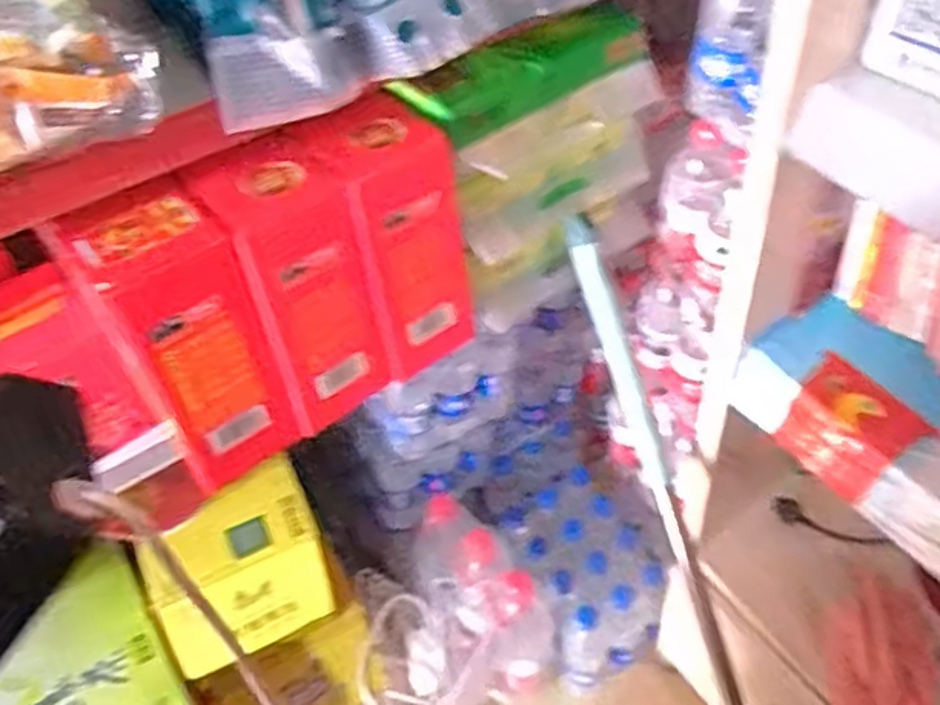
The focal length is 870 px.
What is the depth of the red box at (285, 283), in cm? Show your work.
Endpoints: (238, 148), (357, 406)
Physical size ≈ 26.0 cm
Size in the image = √((357 − 238)² + (406 − 148)²) = 284 px
Distance from the camera = focal length × physical size ÷ size in the image = 870 × 26.0 ÷ 284 = 79.6 cm
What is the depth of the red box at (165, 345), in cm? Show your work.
Endpoints: (107, 199), (269, 460)
Physical size ≈ 26.6 cm
Size in the image = √((269 − 107)² + (460 − 199)²) = 307 px
Distance from the camera = focal length × physical size ÷ size in the image = 870 × 26.6 ÷ 307 = 75.4 cm
